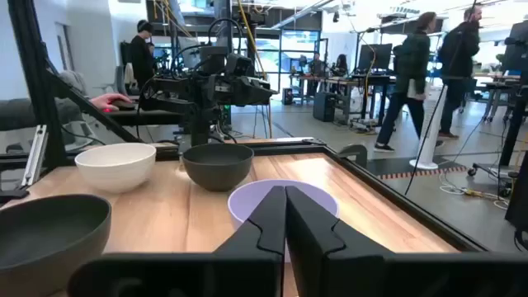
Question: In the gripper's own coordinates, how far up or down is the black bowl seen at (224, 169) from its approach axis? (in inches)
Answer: Shift 6.2 in down.

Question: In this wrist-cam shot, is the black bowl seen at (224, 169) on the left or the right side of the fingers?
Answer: The black bowl seen at (224, 169)? left.

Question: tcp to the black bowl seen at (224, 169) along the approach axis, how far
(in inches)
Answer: About 14.5 in.

